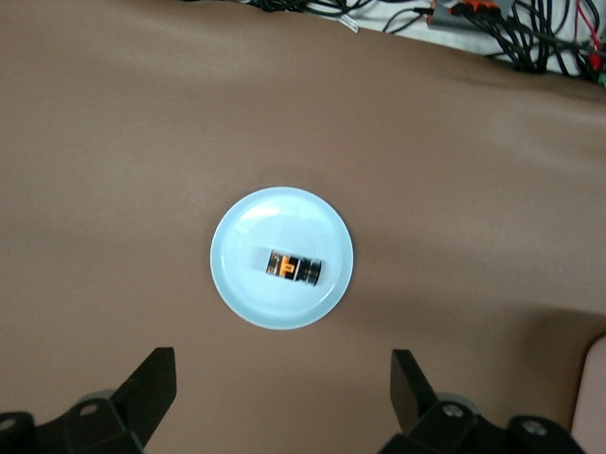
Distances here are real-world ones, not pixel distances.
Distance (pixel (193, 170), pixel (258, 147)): 4 inches
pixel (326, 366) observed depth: 20 inches
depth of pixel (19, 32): 19 inches
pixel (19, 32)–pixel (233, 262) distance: 16 inches
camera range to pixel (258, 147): 19 inches
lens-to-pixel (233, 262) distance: 19 inches
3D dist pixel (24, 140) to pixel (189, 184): 9 inches
